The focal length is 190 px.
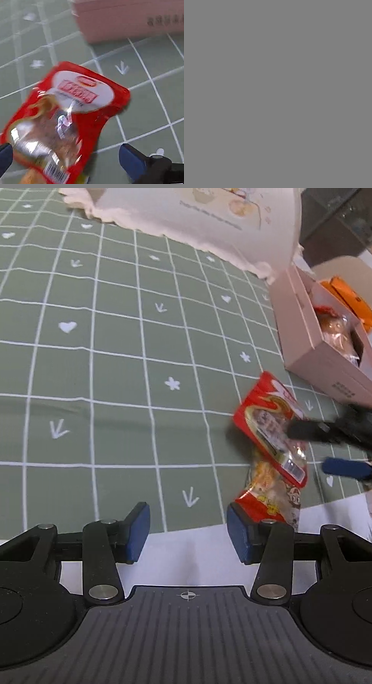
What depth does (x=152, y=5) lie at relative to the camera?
197 millimetres

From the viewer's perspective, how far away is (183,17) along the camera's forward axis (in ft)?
0.685

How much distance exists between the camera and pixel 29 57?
273mm

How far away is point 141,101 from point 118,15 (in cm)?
9.9

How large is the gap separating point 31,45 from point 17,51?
0.98 inches

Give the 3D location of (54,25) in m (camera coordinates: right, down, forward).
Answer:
(-0.056, -0.104, 0.289)

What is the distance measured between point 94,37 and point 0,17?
22.7 cm

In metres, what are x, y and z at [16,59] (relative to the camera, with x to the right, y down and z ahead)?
(-0.113, -0.051, 0.279)

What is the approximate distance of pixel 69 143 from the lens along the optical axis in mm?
184

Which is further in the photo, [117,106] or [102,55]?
[102,55]

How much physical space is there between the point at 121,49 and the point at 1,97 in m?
0.176

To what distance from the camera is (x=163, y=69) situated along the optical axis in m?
0.217

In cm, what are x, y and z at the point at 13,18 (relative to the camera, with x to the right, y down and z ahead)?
(-14.3, -14.0, 32.7)

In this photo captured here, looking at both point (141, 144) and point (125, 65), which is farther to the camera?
point (125, 65)

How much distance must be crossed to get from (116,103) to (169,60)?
8.5 centimetres

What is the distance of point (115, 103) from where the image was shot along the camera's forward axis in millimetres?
204

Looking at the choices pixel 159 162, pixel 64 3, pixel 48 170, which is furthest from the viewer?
pixel 64 3

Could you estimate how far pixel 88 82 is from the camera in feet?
0.684

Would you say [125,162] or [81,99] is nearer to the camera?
[125,162]

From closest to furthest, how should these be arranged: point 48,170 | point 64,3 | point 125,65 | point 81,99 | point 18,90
1. point 48,170
2. point 81,99
3. point 125,65
4. point 18,90
5. point 64,3

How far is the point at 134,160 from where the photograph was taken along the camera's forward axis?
11.0 cm

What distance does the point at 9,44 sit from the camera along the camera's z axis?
0.977ft

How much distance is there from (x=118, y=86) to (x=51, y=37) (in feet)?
0.436
